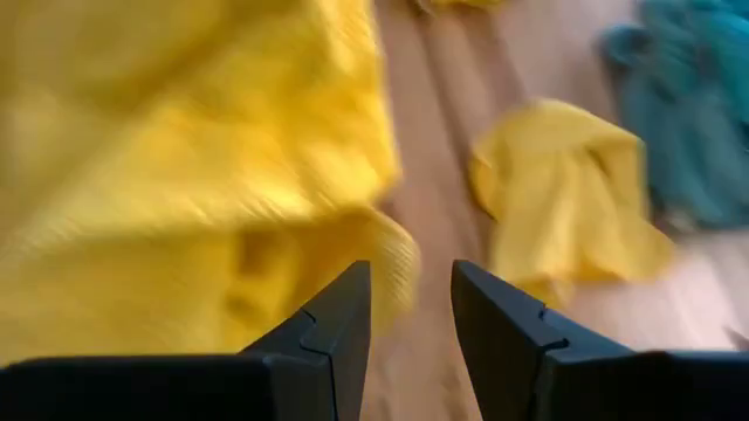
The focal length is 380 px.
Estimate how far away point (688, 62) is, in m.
0.303
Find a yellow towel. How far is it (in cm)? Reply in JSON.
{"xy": [557, 161], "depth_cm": 27.6}
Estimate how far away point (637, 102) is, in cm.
33.7
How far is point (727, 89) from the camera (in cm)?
28.5
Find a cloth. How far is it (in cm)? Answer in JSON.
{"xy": [677, 59], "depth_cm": 31.0}
